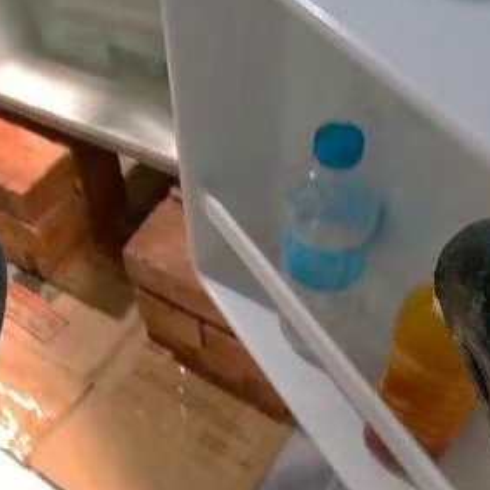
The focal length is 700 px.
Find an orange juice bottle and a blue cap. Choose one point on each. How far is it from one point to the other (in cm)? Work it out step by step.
Orange juice bottle: pixel (426, 388), depth ≈ 36.2 cm
Blue cap: pixel (341, 141), depth ≈ 38.3 cm
Difference in the image plane ≈ 13.7 cm
Depth difference = 38.3 − 36.2 = 2.1 cm
Distance = √(difference in the image plane² + depth difference²) = √(13.7² + 2.1²) = 13.9 cm
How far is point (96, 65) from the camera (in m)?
0.874
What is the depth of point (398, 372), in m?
0.372
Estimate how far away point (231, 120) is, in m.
0.480
